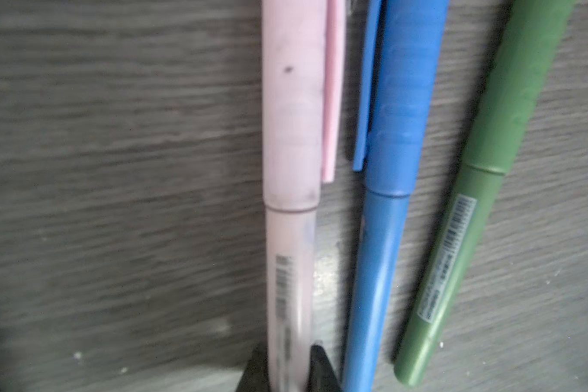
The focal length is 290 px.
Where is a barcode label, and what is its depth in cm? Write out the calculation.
Position in the image: (449, 252)
Edge pixels: (423, 319), (467, 196)
Size in pixels = sqrt((467 - 423)^2 + (319 - 196)^2) = 131 px
Actual size ≈ 4.3 cm
Distance from the camera = focal length * actual size / size in pixels = 290 * 4.3 / 131 = 9.5 cm
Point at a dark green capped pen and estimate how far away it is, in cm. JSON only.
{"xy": [490, 202], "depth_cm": 8.7}
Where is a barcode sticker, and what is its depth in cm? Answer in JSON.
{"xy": [282, 283], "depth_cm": 7.0}
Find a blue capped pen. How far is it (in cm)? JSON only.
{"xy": [386, 220], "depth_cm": 7.9}
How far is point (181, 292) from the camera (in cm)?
8.2
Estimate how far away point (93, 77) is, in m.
0.061
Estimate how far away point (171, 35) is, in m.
0.062
